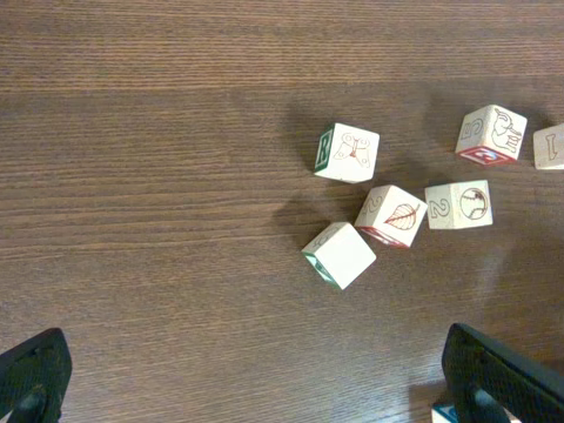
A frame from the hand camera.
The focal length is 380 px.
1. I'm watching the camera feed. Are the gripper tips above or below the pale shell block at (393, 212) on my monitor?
Below.
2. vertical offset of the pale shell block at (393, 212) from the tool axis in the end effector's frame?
Down: 3.4 cm.
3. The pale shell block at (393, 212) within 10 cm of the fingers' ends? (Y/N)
N.
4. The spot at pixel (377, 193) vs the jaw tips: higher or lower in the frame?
Higher.
